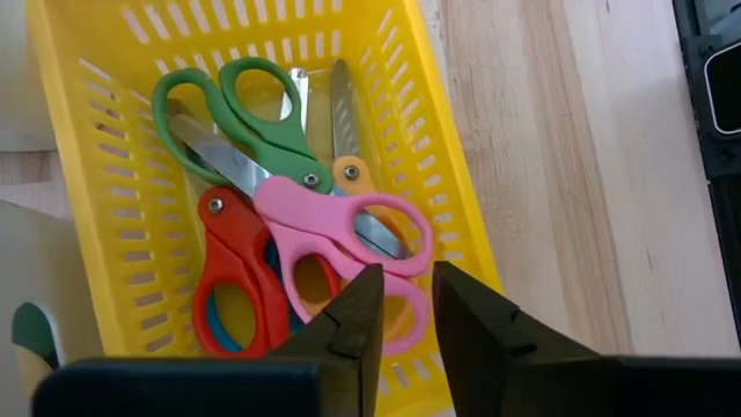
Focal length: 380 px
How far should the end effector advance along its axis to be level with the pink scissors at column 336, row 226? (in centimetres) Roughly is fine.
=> Roughly 3cm ahead of the tips.
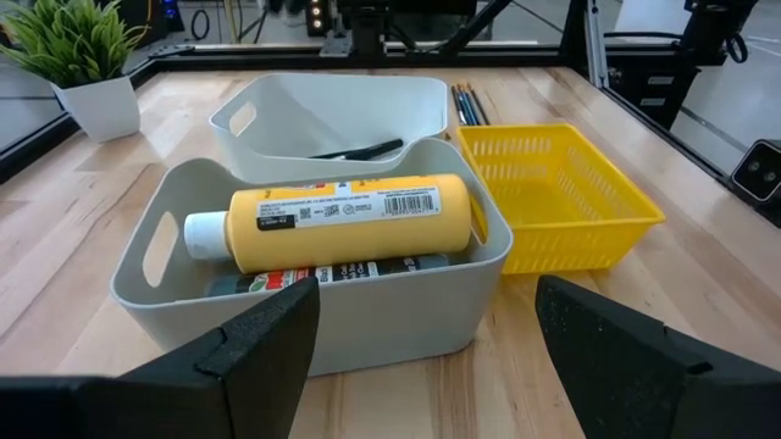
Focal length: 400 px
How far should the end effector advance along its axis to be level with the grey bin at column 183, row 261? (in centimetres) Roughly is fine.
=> Roughly 12cm ahead of the tips.
